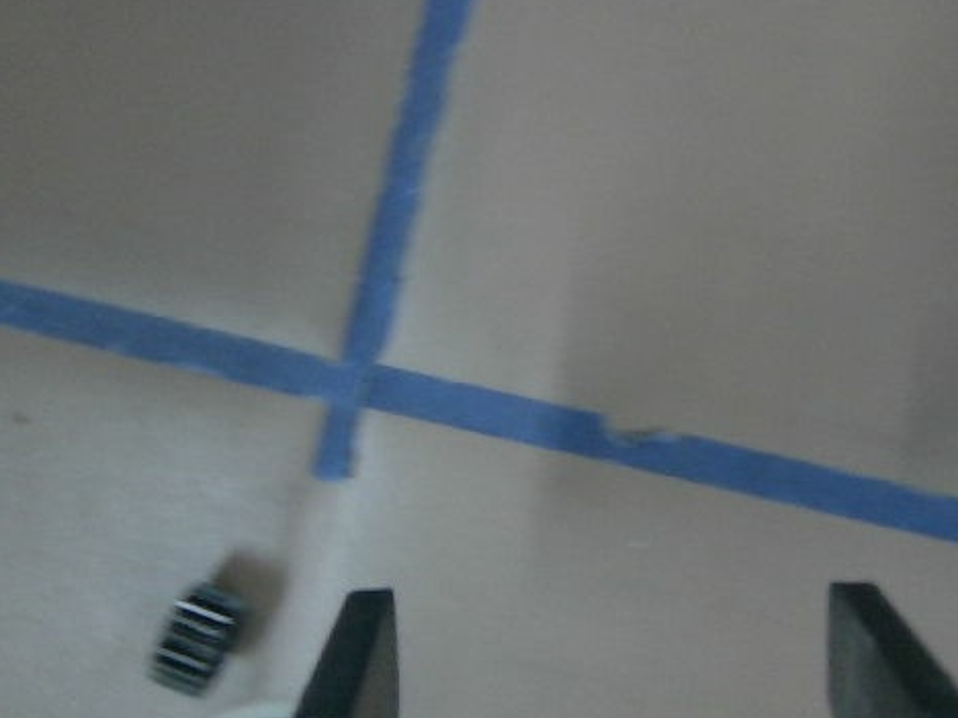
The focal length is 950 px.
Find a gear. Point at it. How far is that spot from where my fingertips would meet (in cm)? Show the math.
Where the fingertips would meet: pixel (608, 627), depth ≈ 16.0 cm
Gear: pixel (201, 635), depth ≈ 20.8 cm
Ahead = object depth - fingertip depth = 20.8 - 16.0 = 4.8 cm
Right of the fingertips ≈ -8.5 cm
Down from the fingertips ≈ 1.9 cm
Straight-line distance = sqrt(ahead^2 + right^2 + down^2) = sqrt(4.8^2 + (-8.5)^2 + 1.9^2) = 9.9 cm
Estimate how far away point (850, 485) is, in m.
0.21
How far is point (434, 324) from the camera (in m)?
0.20
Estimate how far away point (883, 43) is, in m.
0.20
